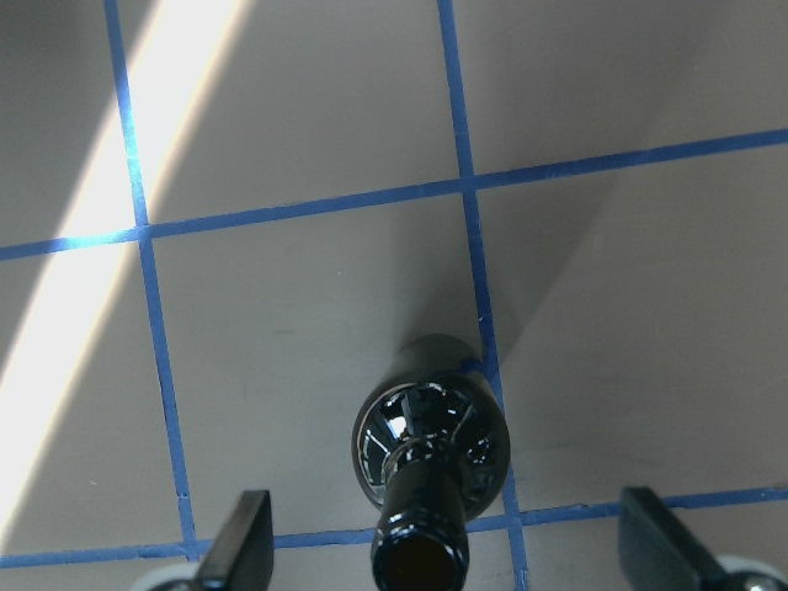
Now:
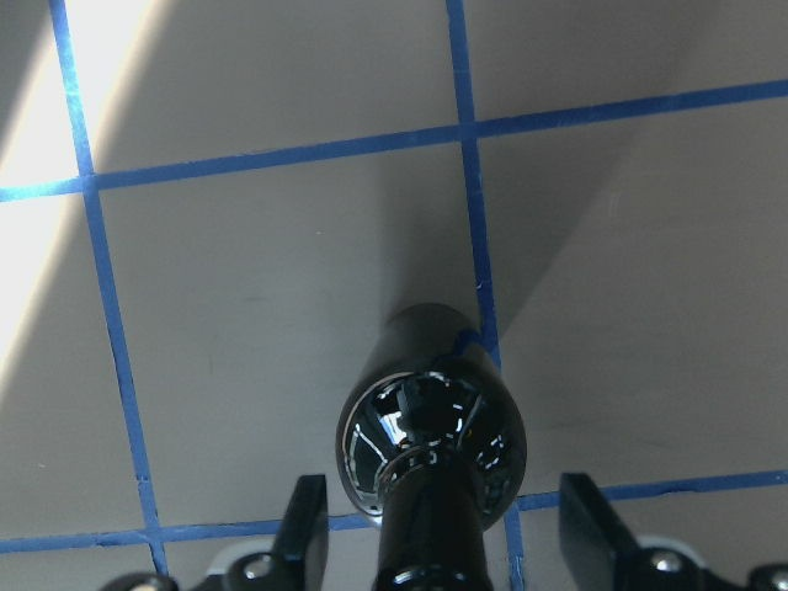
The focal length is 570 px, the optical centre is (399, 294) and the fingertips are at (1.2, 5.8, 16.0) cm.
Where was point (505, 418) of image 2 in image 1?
[492, 424]
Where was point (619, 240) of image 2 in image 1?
[605, 277]
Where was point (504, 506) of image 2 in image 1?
[490, 498]
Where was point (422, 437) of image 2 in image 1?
[421, 431]
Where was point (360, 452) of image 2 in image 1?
[371, 452]
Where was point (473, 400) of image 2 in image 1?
[465, 408]
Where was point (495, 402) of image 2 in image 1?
[484, 411]
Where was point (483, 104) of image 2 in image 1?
[480, 160]
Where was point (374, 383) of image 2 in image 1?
[383, 393]
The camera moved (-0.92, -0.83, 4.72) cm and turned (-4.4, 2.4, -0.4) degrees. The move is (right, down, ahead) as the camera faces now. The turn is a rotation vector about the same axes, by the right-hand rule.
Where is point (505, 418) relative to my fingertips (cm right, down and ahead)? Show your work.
Same point in image 1: (492, 424)
Lens distortion: small
With the camera's turn undone = (492, 424) rotated by (4.4, -2.4, 0.4) degrees = (466, 379)
Shift in x = 466 − 505 = -39 px
Pixels from centre = 466 − 399 = 67 px
Depth = (focal length × move right − pixels from centre × move ahead) ÷ shift = (570 × (-0.92) − 67 × 4.72) ÷ (-39) = (-524.4 − 316.24) ÷ (-39) = -840.64 ÷ (-39) = 21.6 cm
Right of the camera = (x − centre x) × depth ÷ focal length = (505 − 399) × 21.6 ÷ 570 = 4.0 cm
Down from the camera = (y − centre y) × depth ÷ focal length = (418 − 294) × 21.6 ÷ 570 = 4.7 cm
Offset = (right, down, depth) − fingertips = (4.0, 4.7, 21.6) − (1.2, 5.8, 16.0) = (2.8, -1.1, 5.6) cm
If I closed now, would that point be between the fingertips? no
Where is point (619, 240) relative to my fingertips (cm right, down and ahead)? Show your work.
Same point in image 1: (605, 277)
Lens distortion: small
With the camera's turn undone = (605, 277) rotated by (4.4, -2.4, 0.4) degrees = (580, 235)
Shift in x = 580 − 619 = -39 px
Pixels from centre = 580 − 399 = 181 px
Depth = (focal length × move right − pixels from centre × move ahead) ÷ shift = (570 × (-0.92) − 181 × 4.72) ÷ (-39) = (-524.4 − 854.32) ÷ (-39) = -1378.72 ÷ (-39) = 35.4 cm
Right of the camera = (x − centre x) × depth ÷ focal length = (619 − 399) × 35.4 ÷ 570 = 13.7 cm
Down from the camera = (y − centre y) × depth ÷ focal length = (240 − 294) × 35.4 ÷ 570 = -3.4 cm
Offset = (right, down, depth) − fingertips = (13.7, -3.4, 35.4) − (1.2, 5.8, 16.0) = (12.5, -9.2, 19.4) cm
If I closed now, would that point be between the fingertips? no
